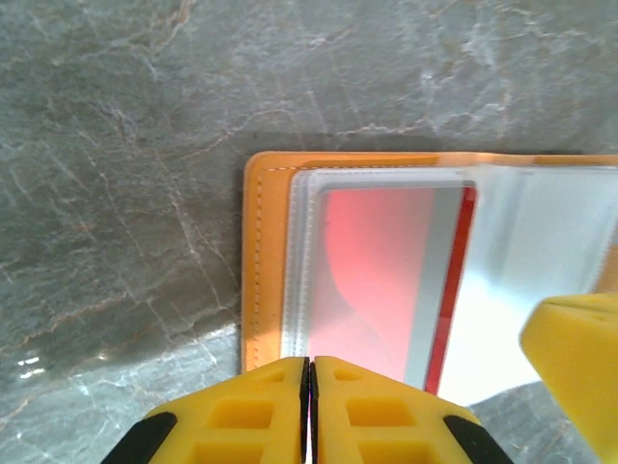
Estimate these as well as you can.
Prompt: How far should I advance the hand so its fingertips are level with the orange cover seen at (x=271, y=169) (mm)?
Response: 21 mm

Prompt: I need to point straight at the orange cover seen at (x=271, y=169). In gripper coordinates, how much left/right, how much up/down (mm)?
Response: left 9 mm / up 45 mm

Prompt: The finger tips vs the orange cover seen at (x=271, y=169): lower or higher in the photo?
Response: lower

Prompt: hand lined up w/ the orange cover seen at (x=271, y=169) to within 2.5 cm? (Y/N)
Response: N

